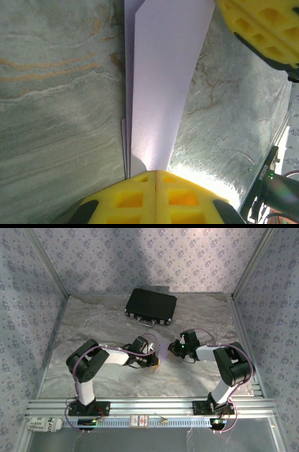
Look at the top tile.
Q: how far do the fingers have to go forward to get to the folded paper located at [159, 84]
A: Around 1.4 centimeters
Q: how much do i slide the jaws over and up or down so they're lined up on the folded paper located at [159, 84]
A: 0.2 centimeters to the right, then 4.6 centimeters up
